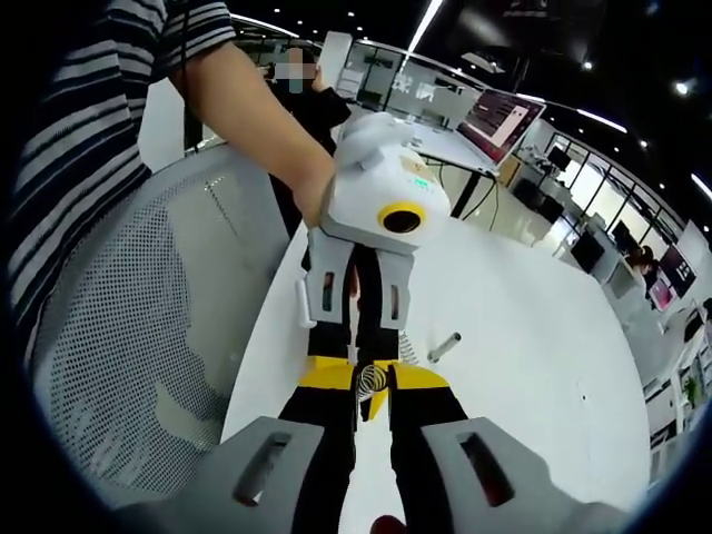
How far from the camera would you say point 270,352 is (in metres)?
0.229

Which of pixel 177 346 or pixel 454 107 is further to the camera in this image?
pixel 454 107

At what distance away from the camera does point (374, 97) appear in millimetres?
4238

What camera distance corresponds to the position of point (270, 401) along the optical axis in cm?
19.0

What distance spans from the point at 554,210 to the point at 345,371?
5.416 meters

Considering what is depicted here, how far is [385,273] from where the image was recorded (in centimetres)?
17.2

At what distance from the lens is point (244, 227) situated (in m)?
0.269

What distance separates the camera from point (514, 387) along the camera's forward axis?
0.856ft

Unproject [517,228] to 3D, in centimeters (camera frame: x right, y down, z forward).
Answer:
(219.5, -50.9, 287.6)

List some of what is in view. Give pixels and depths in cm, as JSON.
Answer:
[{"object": "spring", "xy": [374, 383], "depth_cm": 11.4}]

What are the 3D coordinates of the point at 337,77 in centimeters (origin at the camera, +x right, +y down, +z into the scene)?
(-63.3, -417.0, 403.1)

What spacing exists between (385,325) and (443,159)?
1.530ft

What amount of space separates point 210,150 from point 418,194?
8.66 inches

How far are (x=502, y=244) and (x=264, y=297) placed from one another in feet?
1.942

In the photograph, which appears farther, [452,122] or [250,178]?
[452,122]

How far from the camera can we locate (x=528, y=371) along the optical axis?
28.7 cm

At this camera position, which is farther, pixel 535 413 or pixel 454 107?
pixel 454 107

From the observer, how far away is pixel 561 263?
0.648 meters
